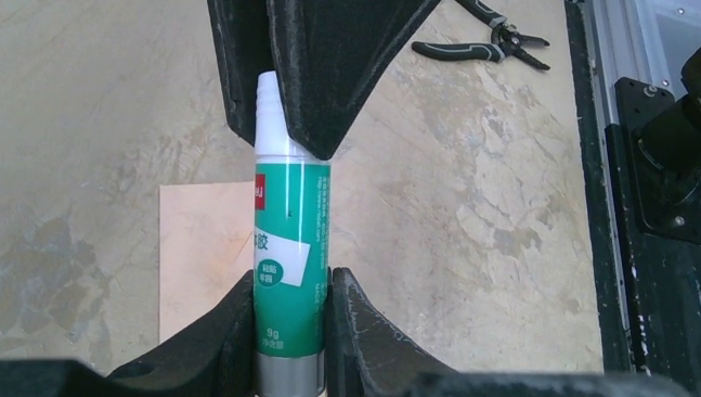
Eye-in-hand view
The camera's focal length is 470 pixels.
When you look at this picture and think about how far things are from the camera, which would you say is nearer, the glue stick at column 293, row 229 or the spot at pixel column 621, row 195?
The glue stick at column 293, row 229 is the nearer one.
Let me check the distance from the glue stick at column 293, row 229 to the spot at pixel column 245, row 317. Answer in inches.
approx 0.9 inches
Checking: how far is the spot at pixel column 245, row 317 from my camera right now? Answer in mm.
The camera is 104 millimeters from the spot at pixel column 245, row 317.
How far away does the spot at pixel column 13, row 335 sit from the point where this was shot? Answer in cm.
Depth: 28.3 centimeters.
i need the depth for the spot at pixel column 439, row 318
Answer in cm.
Around 36.5 centimeters.
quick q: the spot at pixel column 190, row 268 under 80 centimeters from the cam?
yes
